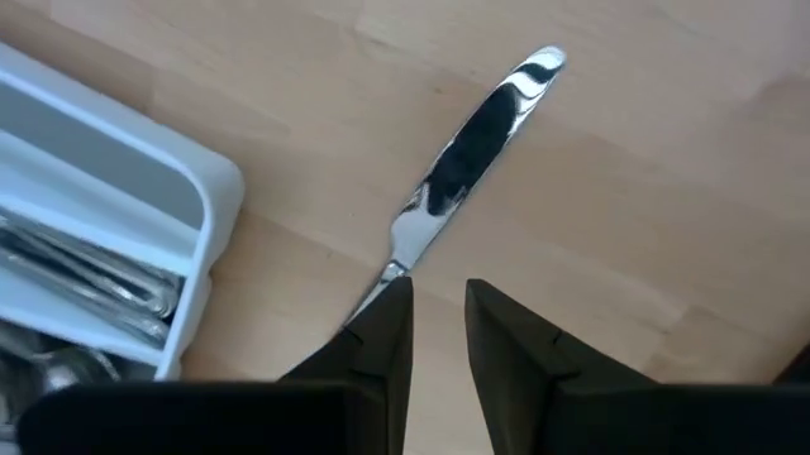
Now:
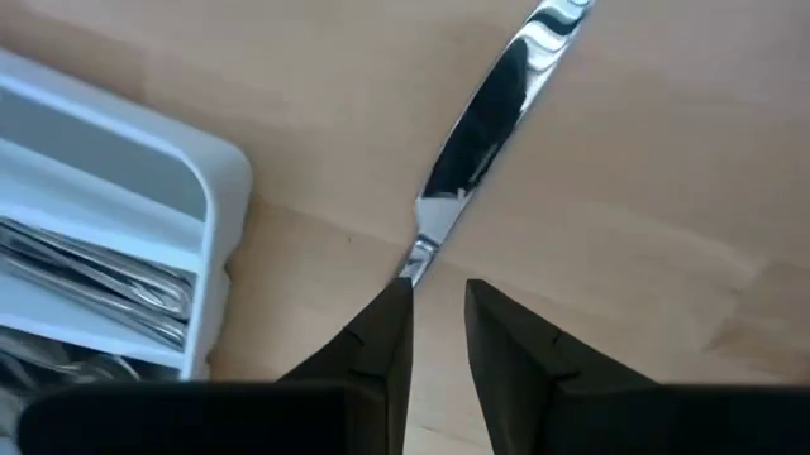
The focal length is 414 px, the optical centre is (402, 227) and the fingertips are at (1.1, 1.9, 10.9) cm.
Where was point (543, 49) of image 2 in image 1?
[523, 96]
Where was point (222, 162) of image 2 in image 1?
[219, 175]
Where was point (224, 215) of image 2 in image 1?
[219, 224]
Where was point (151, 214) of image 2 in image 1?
[145, 217]
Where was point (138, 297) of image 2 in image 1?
[122, 295]
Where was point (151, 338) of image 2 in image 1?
[131, 334]
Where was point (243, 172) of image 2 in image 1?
[238, 187]
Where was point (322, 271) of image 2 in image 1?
[299, 283]
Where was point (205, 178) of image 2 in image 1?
[206, 193]
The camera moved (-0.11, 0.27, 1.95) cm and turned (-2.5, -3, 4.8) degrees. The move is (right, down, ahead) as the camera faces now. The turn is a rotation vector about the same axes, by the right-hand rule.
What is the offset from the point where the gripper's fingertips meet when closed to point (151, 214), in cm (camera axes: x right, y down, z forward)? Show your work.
In image 1: (145, 217)
Lens distortion: small
Without the rotation = (145, 217) rotated by (2.5, 3, -4.8) degrees = (173, 220)
Disparity in x = 173 − 151 = 22 px
Pixels from centre = 173 − 402 = -229 px
Depth = (focal length × move right − pixels from centre × move ahead) ÷ disparity = (414 × (-0.11) − (-229) × 1.95) ÷ 22 = (-45.54 − (-446.55)) ÷ 22 = 401.01 ÷ 22 = 18.2 cm
Right of the camera = (x − centre x) × depth ÷ focal length = (151 − 402) × 18.2 ÷ 414 = -11.0 cm
Down from the camera = (y − centre y) × depth ÷ focal length = (214 − 227) × 18.2 ÷ 414 = -0.6 cm
Offset = (right, down, depth) − fingertips = (-11.0, -0.6, 18.2) − (1.1, 1.9, 10.9) = (-12.1, -2.5, 7.3) cm
Between the fingers? no
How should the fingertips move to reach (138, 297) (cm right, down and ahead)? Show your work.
In image 1: (122, 295)
Lens distortion: small
Without the rotation = (122, 295) rotated by (2.5, 3, -4.8) degrees = (160, 296)
Disparity in x = 160 − 138 = 22 px
Pixels from centre = 160 − 402 = -242 px
Depth = (focal length × move right − pixels from centre × move ahead) ÷ disparity = (414 × (-0.11) − (-242) × 1.95) ÷ 22 = (-45.54 − (-471.9)) ÷ 22 = 426.36 ÷ 22 = 19.4 cm
Right of the camera = (x − centre x) × depth ÷ focal length = (138 − 402) × 19.4 ÷ 414 = -12.4 cm
Down from the camera = (y − centre y) × depth ÷ focal length = (297 − 227) × 19.4 ÷ 414 = 3.3 cm
Offset = (right, down, depth) − fingertips = (-12.4, 3.3, 19.4) − (1.1, 1.9, 10.9) = (-13.5, 1.4, 8.5) cm
Between the fingers? no
